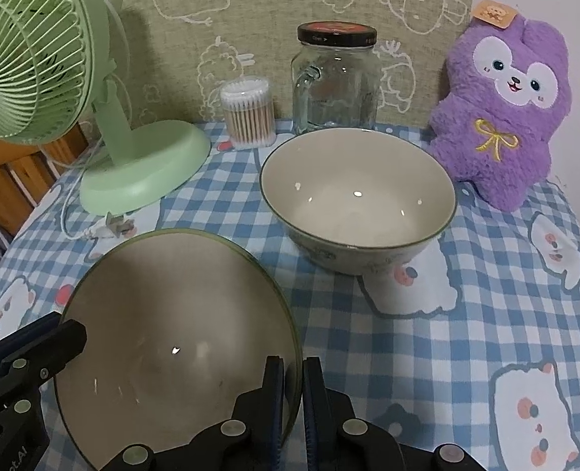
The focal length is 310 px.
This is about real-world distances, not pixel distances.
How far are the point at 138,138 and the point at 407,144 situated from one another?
0.32 m

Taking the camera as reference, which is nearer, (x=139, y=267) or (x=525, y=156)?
(x=139, y=267)

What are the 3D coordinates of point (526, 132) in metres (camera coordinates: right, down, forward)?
(0.214, -0.106, 0.215)

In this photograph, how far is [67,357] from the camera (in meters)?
0.11

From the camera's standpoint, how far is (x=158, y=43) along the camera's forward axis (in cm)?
31.9

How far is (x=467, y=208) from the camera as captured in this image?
26.4 cm

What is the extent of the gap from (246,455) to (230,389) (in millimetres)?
86

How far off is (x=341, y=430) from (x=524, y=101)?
0.988ft

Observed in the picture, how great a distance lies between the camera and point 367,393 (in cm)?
16.4

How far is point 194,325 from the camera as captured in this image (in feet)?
0.51

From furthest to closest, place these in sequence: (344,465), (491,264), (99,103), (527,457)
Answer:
(99,103) → (491,264) → (527,457) → (344,465)

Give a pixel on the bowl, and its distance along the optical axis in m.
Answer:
[355,198], 0.232 m

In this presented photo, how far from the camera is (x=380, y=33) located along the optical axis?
0.932 ft

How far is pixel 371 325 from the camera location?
7.66 inches

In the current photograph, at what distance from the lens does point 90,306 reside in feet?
0.45

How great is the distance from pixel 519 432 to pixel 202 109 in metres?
0.48

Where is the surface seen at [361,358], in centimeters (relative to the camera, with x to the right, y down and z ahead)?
(4.5, 7.5, 18.0)

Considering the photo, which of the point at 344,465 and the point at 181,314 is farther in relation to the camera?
the point at 181,314
